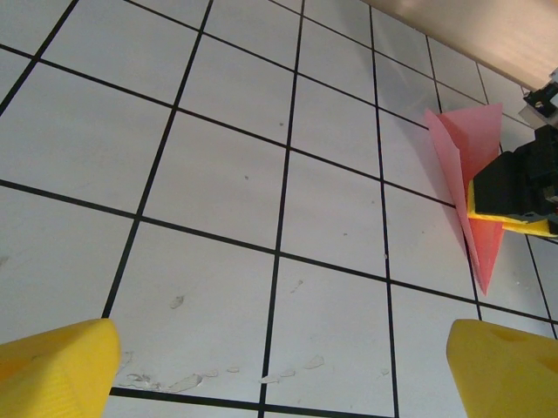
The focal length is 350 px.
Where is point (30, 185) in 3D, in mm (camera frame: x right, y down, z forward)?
(-150, -15, 207)

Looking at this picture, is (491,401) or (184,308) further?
(184,308)

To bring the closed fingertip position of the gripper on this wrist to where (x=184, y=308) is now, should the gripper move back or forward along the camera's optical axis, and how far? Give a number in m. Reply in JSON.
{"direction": "forward", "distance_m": 0.118}

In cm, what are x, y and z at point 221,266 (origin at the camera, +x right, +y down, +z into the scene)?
(-3.7, 3.8, 23.3)

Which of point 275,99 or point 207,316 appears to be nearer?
point 207,316

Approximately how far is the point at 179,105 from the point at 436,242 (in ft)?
0.857

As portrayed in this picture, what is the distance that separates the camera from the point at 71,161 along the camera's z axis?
0.223m

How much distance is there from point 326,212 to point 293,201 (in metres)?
0.031

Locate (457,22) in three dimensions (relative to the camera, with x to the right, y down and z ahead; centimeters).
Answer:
(26.9, -28.3, 51.1)

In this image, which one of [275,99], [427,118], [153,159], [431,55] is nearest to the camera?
[153,159]

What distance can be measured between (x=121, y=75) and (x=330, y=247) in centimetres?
21.2

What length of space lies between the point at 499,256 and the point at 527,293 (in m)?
0.045

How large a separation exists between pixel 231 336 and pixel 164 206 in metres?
0.097

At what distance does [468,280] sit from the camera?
1.052 feet

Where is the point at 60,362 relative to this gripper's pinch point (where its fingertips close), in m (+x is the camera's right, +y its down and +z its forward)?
(-0.046, -0.003, -0.023)

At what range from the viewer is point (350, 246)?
0.929 feet

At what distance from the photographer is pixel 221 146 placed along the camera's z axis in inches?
10.85

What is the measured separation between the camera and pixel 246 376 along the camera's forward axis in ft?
0.686

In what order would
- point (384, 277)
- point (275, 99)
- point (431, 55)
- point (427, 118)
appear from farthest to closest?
point (431, 55)
point (427, 118)
point (275, 99)
point (384, 277)

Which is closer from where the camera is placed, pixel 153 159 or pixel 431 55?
pixel 153 159

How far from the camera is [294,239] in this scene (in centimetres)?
26.5

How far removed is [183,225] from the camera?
0.235 m

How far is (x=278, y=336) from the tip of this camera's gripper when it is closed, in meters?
0.143

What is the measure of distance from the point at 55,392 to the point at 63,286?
144 mm

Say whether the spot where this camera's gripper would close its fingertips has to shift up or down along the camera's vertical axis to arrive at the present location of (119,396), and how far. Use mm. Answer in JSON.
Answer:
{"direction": "down", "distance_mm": 64}

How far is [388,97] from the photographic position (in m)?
0.399

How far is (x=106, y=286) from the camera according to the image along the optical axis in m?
0.200
